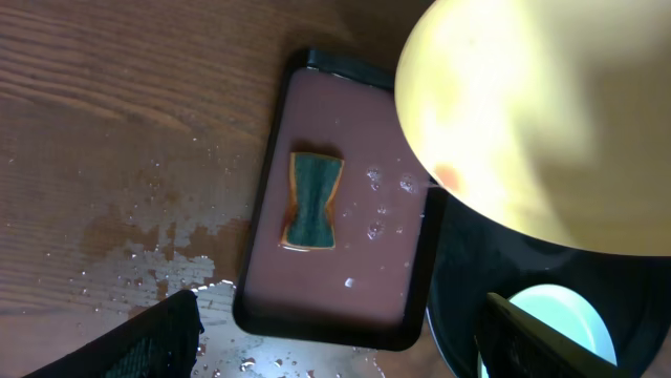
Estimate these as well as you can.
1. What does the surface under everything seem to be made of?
Brown wood
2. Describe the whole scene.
A black-rimmed rectangular tray with a small green, orange-edged piece in it sits on a wet wooden surface. A large cream-coloured rounded object covers the upper right, with something black and a pale round item below it. Dark gripper fingers show at the bottom edge.
3. So how far away from us is pixel (284, 208) in this picture?
34.8cm
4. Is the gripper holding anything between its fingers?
No, the gripper's fingers look open with nothing held between them.
